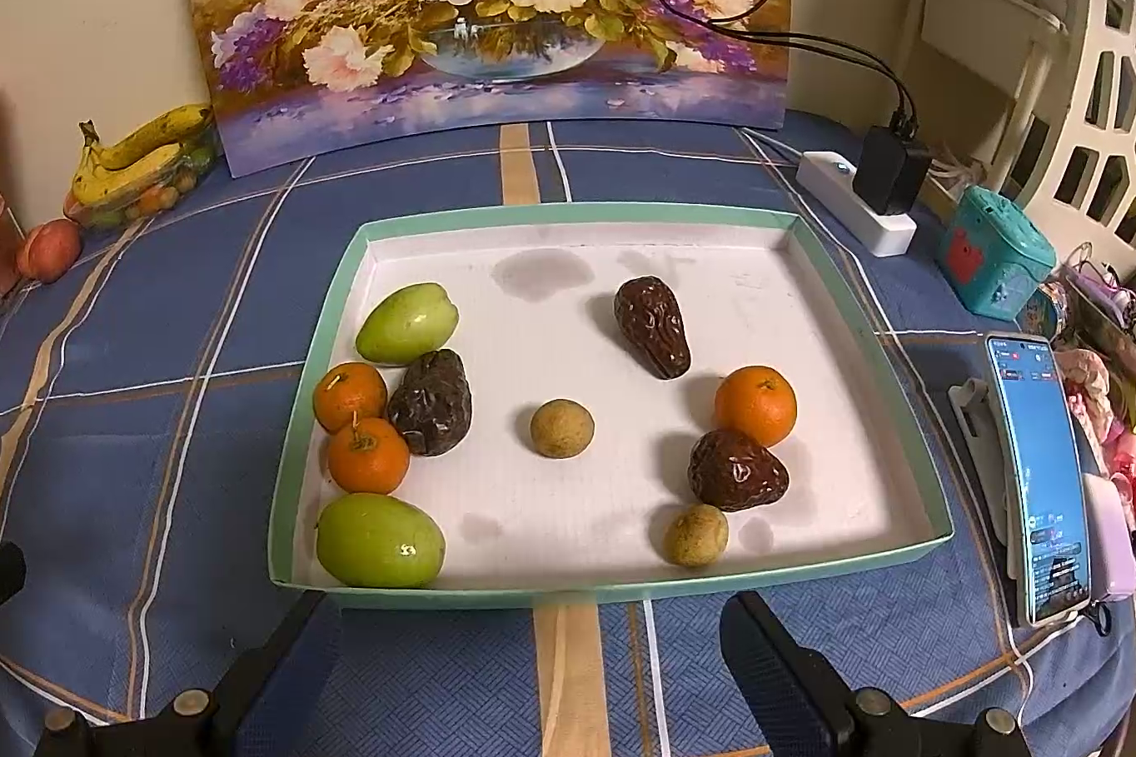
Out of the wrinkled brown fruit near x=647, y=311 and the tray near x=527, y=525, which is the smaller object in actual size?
the wrinkled brown fruit
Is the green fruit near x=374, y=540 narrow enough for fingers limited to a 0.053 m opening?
yep
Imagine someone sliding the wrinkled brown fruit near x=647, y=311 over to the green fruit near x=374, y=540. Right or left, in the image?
left
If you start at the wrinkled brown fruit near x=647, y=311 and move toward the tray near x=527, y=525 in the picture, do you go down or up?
down
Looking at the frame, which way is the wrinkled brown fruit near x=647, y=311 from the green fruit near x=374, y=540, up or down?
up
